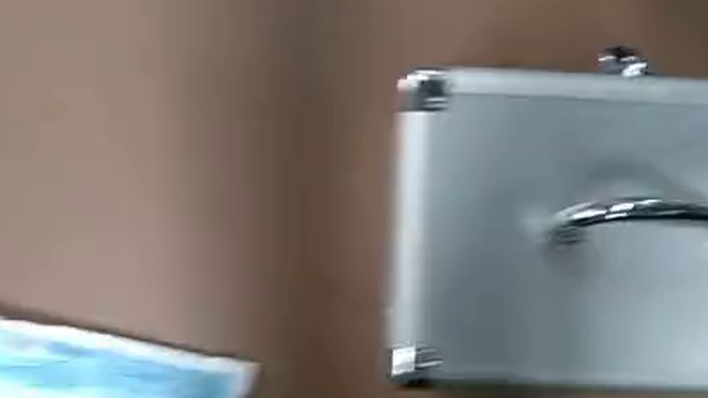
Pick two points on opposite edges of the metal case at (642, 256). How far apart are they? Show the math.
Actual size ≈ 15.5 cm
Edges: (636, 388), (651, 77)
Size in the image = √((651 - 636)² + (388 - 77)²) = 311 px
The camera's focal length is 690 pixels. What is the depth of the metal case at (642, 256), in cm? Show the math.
Depth = focal length × actual size / size in the image = 690 × 15.5 / 311 = 34.4 cm
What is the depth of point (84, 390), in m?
0.470
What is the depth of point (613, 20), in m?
0.480
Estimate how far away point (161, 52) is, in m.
0.470
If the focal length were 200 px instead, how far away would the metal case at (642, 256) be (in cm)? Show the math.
Depth = focal length × actual size / size in the image = 200 × 15.5 / 311 = 10.0 cm
